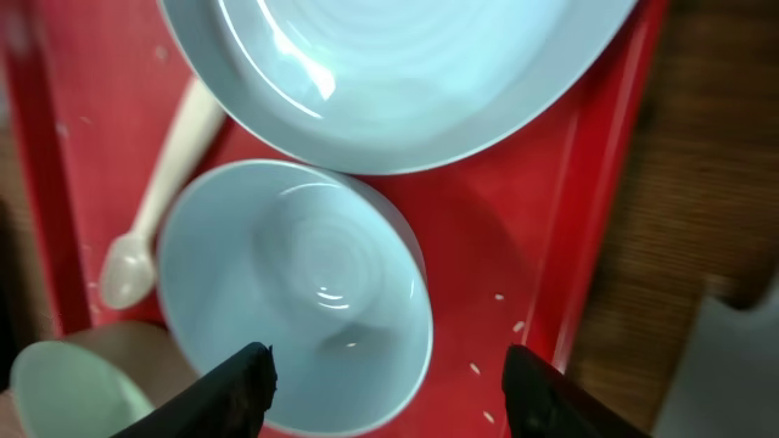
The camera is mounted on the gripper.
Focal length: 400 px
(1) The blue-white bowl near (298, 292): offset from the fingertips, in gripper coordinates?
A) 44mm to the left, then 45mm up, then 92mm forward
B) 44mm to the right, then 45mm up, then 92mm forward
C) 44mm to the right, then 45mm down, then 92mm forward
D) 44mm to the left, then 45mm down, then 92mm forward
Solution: D
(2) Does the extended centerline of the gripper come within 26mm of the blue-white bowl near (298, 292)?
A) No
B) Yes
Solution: A
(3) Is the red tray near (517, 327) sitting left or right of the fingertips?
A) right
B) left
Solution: A
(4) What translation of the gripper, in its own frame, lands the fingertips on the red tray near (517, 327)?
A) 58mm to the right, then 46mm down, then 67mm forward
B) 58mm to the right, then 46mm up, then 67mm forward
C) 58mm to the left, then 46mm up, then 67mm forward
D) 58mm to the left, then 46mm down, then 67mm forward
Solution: A
